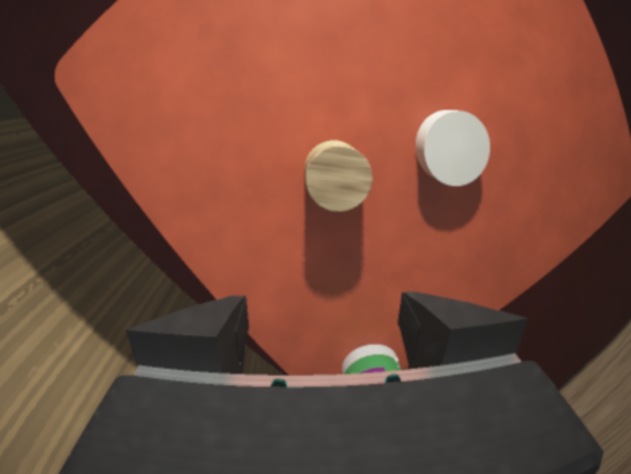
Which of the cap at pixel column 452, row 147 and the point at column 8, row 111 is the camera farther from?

The point at column 8, row 111, by depth.

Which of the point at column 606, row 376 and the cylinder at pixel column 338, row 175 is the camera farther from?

The point at column 606, row 376, by depth.

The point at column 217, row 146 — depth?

Its depth is about 25.0 cm.

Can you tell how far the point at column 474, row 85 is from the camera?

It's 24.2 cm away.

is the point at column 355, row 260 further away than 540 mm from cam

no

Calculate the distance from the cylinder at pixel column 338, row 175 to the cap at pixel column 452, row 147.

roughly 9.5 cm

